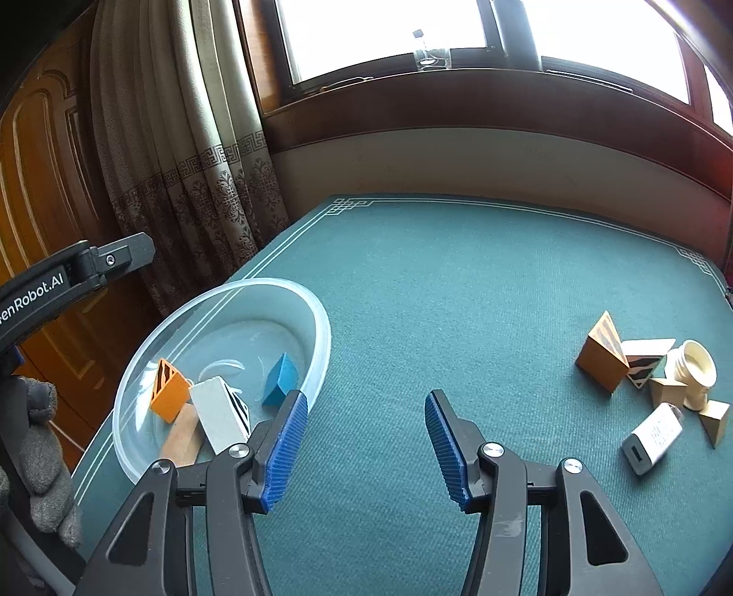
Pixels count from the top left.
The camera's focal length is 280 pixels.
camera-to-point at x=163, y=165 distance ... 22 in
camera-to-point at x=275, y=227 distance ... 27 in
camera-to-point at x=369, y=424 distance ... 7 in
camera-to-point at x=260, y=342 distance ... 10 in
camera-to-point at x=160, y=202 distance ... 25 in
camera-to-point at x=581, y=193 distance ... 14 in
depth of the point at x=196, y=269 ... 33 in
